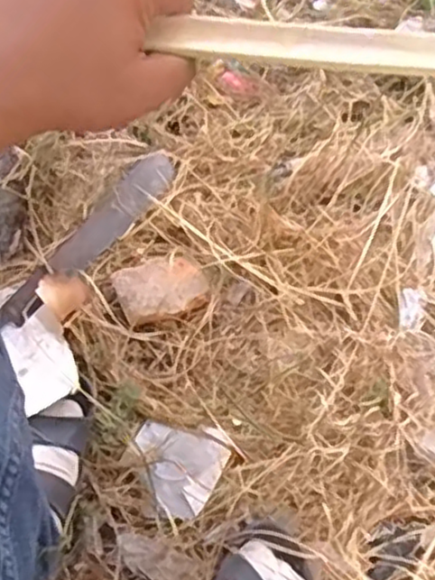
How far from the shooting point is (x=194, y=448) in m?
0.730

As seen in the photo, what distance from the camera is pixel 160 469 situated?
726mm

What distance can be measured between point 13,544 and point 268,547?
0.351 meters

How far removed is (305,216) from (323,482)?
0.305 metres

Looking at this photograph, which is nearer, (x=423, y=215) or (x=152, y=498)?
(x=152, y=498)

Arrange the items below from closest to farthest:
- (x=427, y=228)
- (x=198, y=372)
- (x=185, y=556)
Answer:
(x=185, y=556)
(x=198, y=372)
(x=427, y=228)

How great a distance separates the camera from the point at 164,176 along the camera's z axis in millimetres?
854

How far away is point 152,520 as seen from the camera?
2.344ft

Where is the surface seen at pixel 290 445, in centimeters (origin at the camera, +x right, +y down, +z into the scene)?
(7.2, 15.6, 72.6)

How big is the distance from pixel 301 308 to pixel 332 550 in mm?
253

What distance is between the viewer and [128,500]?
0.721m

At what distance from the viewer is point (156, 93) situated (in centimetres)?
38.2

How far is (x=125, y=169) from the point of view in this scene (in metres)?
0.852

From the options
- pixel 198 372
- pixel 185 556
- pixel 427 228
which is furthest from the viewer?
pixel 427 228

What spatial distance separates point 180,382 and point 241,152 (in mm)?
298

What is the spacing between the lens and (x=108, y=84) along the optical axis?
0.361 m

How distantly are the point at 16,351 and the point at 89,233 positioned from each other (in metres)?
0.160

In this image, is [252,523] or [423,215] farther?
[423,215]

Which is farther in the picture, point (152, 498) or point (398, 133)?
point (398, 133)

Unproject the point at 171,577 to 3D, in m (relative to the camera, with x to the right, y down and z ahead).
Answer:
(-0.044, 0.275, 0.680)

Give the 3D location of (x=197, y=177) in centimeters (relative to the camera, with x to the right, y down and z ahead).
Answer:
(-2.5, -13.6, 86.2)

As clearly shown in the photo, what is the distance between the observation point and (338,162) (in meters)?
0.859

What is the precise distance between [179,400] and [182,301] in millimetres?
107
